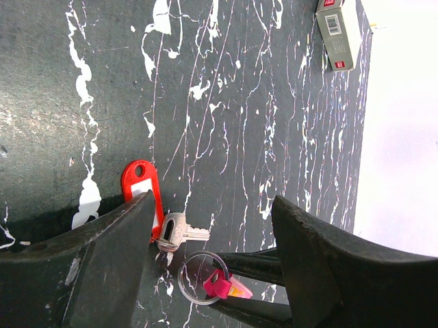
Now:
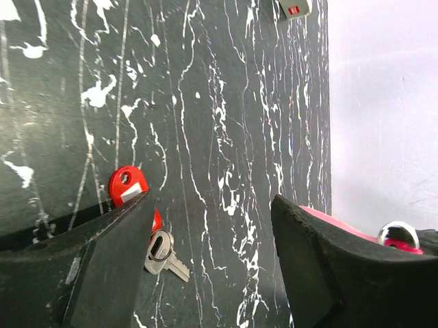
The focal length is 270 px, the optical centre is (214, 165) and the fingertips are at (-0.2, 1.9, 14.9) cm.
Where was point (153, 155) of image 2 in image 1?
[221, 146]
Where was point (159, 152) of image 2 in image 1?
[225, 145]
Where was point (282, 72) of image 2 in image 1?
[322, 114]
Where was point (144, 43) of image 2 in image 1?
[231, 64]
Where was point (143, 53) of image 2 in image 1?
[229, 71]
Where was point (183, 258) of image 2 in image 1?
[224, 237]
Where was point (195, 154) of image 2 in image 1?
[248, 156]
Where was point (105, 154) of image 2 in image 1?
[194, 133]
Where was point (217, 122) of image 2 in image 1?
[267, 137]
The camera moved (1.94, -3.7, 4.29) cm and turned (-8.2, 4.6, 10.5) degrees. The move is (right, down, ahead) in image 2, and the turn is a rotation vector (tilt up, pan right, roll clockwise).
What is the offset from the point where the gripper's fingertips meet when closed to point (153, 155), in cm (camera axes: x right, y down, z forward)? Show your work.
Match in image 1: (221, 146)
Lens distortion: small
Without the rotation = (221, 146) rotated by (8.2, -4.6, -10.5) degrees = (192, 108)
Parallax in y = 108 - 155 = -47 px
Pixels from centre = 108 - 165 = -57 px
Depth = (focal length × move down - pixels from centre × move ahead) / parallax = (270 × (-3.7) - (-57) × 4.29) / (-47) = (-999 - (-244.53)) / (-47) = -754.47 / (-47) = 16.1 cm
Right of the camera = (x - centre x) × depth / focal length = (153 - 214) × 16.1 / 270 = -3.6 cm
Down from the camera = (y - centre y) × depth / focal length = (155 - 165) × 16.1 / 270 = -0.6 cm
From the fingertips = (right, down, depth) - fingertips = (-3.6, -0.6, 16.1) - (-0.2, 1.9, 14.9) = (-3.4, -2.5, 1.2) cm
Is that point where the fingertips would close? no
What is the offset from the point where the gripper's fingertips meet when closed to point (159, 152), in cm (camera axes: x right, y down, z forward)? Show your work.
Match in image 1: (225, 145)
Lens distortion: small
Without the rotation = (225, 145) rotated by (8.2, -4.6, -10.5) degrees = (196, 106)
Parallax in y = 106 - 152 = -46 px
Pixels from centre = 106 - 165 = -59 px
Depth = (focal length × move down - pixels from centre × move ahead) / parallax = (270 × (-3.7) - (-59) × 4.29) / (-46) = (-999 - (-253.11)) / (-46) = -745.89 / (-46) = 16.2 cm
Right of the camera = (x - centre x) × depth / focal length = (159 - 214) × 16.2 / 270 = -3.3 cm
Down from the camera = (y - centre y) × depth / focal length = (152 - 165) × 16.2 / 270 = -0.8 cm
From the fingertips = (right, down, depth) - fingertips = (-3.3, -0.8, 16.2) - (-0.2, 1.9, 14.9) = (-3.1, -2.7, 1.3) cm
Is that point where the fingertips would close? no
